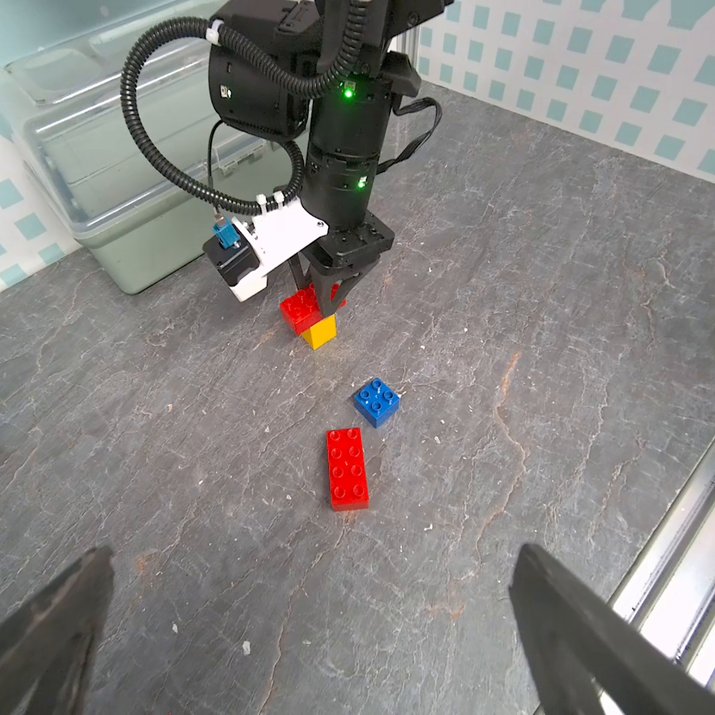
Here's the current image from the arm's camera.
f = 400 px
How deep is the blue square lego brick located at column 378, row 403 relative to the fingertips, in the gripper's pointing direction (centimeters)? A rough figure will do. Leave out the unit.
25
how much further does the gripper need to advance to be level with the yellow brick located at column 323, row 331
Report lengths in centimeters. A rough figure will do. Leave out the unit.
33
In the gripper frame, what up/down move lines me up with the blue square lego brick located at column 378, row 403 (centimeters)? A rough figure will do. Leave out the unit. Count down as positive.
13
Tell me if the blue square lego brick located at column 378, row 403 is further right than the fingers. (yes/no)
yes
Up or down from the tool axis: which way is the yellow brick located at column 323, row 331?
down
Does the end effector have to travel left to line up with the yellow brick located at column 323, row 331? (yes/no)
no
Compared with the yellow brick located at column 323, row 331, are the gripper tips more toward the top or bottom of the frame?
bottom
